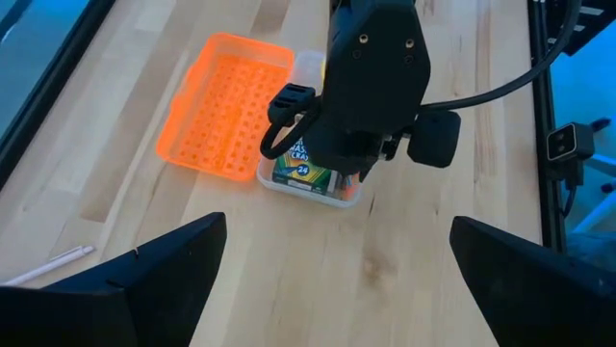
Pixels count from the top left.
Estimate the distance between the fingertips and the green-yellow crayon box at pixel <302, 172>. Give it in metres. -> About 0.278 metres
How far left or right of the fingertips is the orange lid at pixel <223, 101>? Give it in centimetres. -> Left 14.0 centimetres
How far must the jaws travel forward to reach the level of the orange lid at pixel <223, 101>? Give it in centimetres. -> About 37.3 centimetres
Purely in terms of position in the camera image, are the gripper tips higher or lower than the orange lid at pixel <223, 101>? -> Lower
